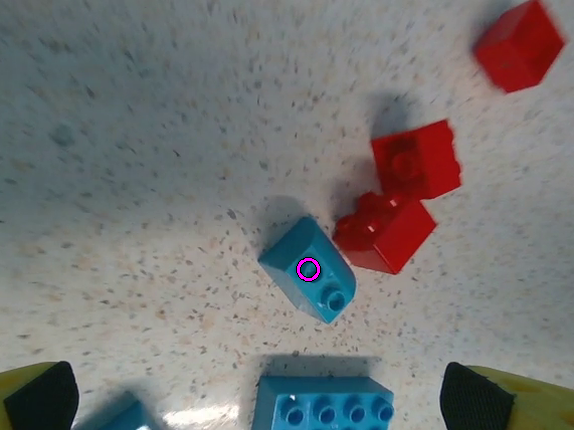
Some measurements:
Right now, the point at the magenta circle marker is 68 mm from the gripper tips.
